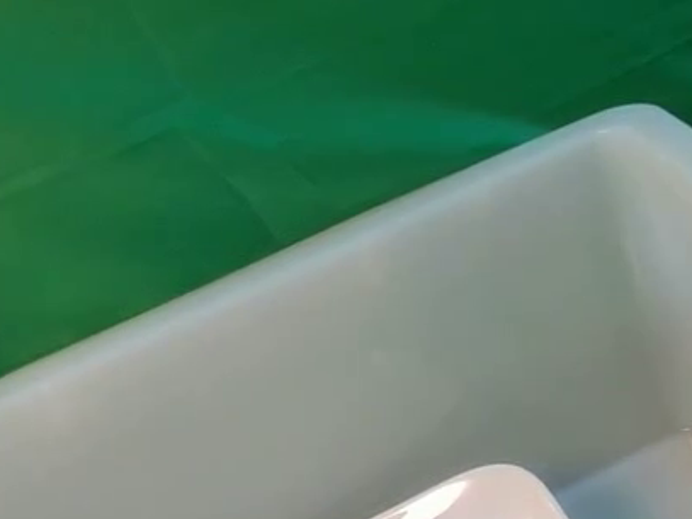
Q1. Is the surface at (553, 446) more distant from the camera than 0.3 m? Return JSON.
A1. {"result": true}

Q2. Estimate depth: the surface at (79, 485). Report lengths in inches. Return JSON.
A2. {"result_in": 24.9}

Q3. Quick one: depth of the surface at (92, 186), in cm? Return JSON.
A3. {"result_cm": 63.4}

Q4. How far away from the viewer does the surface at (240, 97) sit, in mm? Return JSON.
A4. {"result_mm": 633}

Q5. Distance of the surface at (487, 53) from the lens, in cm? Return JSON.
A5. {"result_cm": 64.7}

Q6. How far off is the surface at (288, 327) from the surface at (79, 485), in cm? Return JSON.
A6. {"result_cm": 10.0}

